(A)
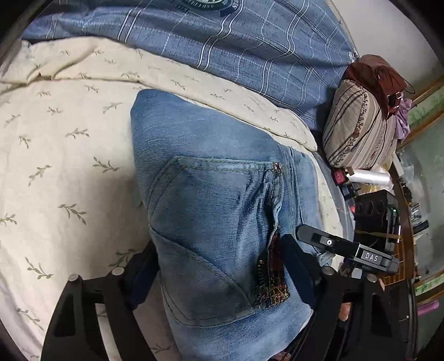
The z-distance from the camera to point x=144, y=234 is 11.7 centimeters.
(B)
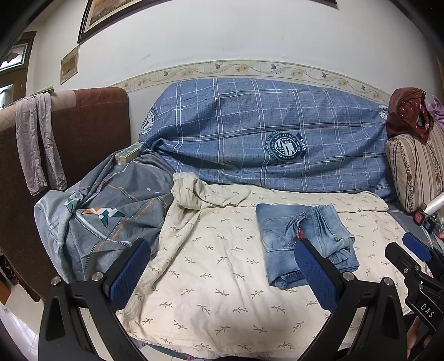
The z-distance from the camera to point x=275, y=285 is 27.5 centimeters.
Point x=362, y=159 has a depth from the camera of 51.9 centimeters.
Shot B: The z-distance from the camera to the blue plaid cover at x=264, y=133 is 58.4 centimeters.
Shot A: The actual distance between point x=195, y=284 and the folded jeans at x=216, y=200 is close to 5.0 centimeters.
